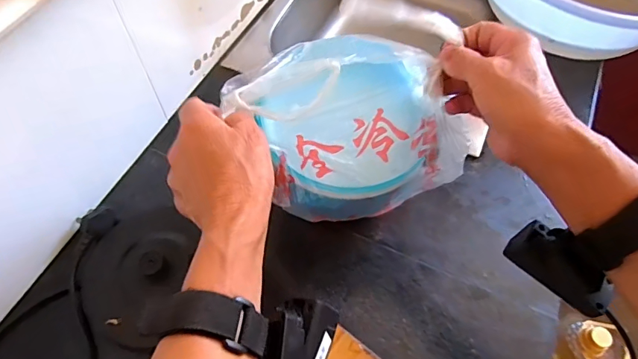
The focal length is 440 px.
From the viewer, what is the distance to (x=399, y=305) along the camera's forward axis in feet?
1.472

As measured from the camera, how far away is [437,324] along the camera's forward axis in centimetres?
43.9

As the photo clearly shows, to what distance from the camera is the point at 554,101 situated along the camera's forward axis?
28.6 cm

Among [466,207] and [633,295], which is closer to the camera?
[633,295]

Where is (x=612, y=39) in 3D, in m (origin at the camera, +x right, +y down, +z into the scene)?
(0.362, -0.172, 0.540)

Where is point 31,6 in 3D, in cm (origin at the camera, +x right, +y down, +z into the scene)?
(-20.7, -12.5, 31.6)

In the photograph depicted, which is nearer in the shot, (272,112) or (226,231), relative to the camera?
(226,231)

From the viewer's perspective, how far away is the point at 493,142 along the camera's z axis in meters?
0.325

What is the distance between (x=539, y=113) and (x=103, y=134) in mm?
445

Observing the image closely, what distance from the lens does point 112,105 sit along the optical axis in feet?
1.612

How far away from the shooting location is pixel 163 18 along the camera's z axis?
1.634 feet

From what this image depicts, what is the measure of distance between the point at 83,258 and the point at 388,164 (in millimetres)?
336

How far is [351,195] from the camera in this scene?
14.17 inches

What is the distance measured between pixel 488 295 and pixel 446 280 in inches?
1.69

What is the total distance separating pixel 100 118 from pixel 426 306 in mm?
407

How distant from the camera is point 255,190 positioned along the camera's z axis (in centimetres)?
28.0

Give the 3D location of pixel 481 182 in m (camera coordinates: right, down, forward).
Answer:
(0.196, 0.003, 0.526)

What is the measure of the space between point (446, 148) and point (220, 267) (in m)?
0.219

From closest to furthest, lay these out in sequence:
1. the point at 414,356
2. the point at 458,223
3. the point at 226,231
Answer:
the point at 226,231 < the point at 414,356 < the point at 458,223

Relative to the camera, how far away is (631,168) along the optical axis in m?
0.263

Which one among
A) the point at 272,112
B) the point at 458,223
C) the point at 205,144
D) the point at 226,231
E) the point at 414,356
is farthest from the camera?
the point at 458,223

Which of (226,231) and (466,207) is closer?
(226,231)

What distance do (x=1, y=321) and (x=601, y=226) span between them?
0.535 m
